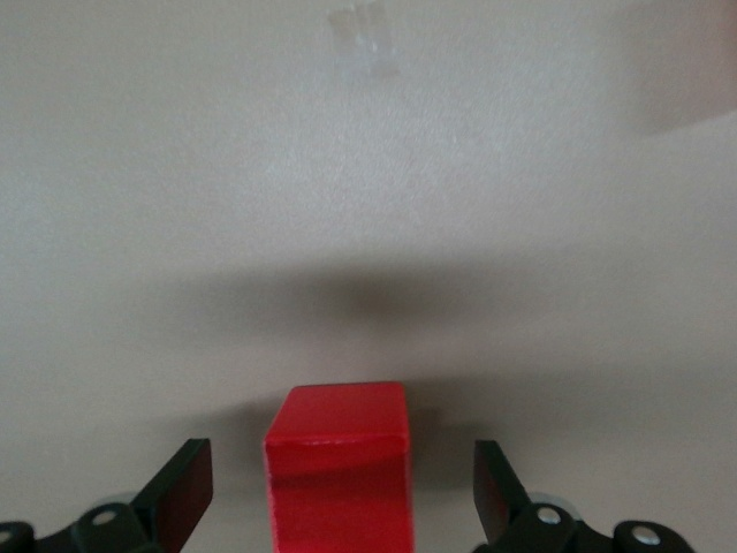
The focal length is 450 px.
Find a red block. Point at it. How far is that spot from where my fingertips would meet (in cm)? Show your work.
Where the fingertips would meet: at (344, 450), depth ≈ 16.4 cm
Red block: at (336, 444), depth ≈ 14.6 cm
Forward = object depth - fingertip depth = 14.6 - 16.4 = -1.8 cm
Right of the fingertips ≈ -0.1 cm
Down from the fingertips ≈ -0.9 cm
Total distance = sqrt(forward^2 + right^2 + down^2) = sqrt((-1.8)^2 + (-0.1)^2 + (-0.9)^2) = 2.0 cm
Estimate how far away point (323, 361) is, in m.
0.19
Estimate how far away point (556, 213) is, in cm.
18.4
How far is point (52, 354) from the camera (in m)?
0.20
